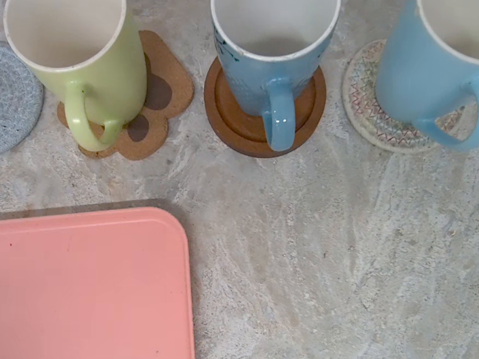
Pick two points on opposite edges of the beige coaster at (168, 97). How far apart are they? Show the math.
True span ≈ 10.3 cm
Edges: (120, 154), (172, 53)
Span in pixels = √((172 − 120)² + (154 − 53)²) = 114 px
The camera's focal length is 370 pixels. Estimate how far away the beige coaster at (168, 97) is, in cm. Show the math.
Distance = focal length × true span / span in pixels = 370 × 10.3 / 114 = 33.4 cm
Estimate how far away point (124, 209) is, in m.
0.313
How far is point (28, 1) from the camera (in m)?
0.254
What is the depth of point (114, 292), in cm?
31.3
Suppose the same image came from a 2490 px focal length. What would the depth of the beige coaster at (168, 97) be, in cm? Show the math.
Distance = focal length × true span / span in pixels = 2490 × 10.3 / 114 = 225.0 cm
